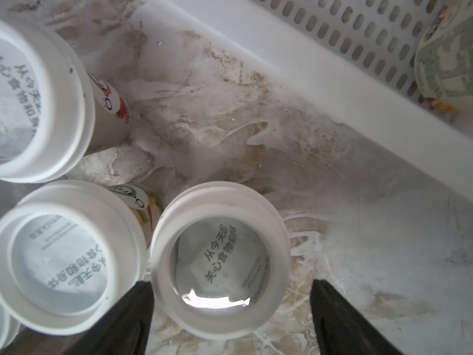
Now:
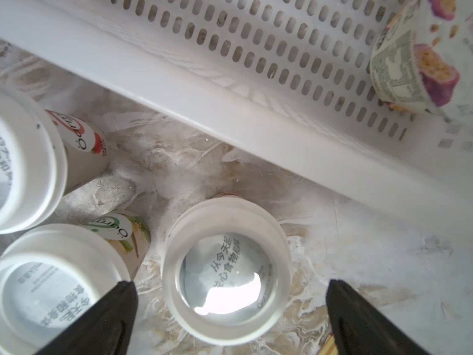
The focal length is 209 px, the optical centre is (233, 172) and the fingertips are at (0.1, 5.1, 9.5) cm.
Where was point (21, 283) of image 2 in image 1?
[32, 239]
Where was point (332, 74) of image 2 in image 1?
[373, 64]
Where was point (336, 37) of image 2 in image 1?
[381, 25]
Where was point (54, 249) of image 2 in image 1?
[74, 203]
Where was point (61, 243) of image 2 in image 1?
[81, 199]
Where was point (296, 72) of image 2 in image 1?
[336, 58]
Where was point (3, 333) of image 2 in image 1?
[9, 288]
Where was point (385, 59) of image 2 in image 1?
[437, 49]
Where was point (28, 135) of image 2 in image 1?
[60, 76]
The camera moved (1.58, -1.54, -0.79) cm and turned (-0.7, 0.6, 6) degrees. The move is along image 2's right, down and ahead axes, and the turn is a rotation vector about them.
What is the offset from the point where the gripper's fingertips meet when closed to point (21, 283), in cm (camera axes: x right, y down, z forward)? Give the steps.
Match in image 1: (32, 239)
Lens distortion: small, but non-square pixels can throw off triangulation
Depth ≈ 11.2 cm
Right of the camera ≈ -11.4 cm
Down from the camera ≈ 5.6 cm
From the fingertips = (right, down, depth) - fingertips = (-11.4, 5.6, 11.2) - (0.1, 5.1, 9.5) = (-11.5, 0.5, 1.7) cm
Between the fingers? no
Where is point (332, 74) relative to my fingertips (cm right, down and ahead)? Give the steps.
Match in image 1: (373, 64)
Lens distortion: small
With the camera's turn undone = (373, 64) rotated by (0.7, -0.6, -6) degrees = (359, 48)
Disparity in x = 359 - 332 = 27 px
Pixels from centre = 359 - 233 = 126 px
Depth = (focal length × move right - pixels from centre × move ahead) / disparity = (209 × 1.58 - 126 × (-0.79)) / 27 = (330.22 - (-99.54)) / 27 = 429.76 / 27 = 15.9 cm
Right of the camera ≈ 7.6 cm
Down from the camera ≈ -6.9 cm
From the fingertips = (right, down, depth) - fingertips = (7.6, -6.9, 15.9) - (0.1, 5.1, 9.5) = (7.5, -12.0, 6.4) cm
Between the fingers? no
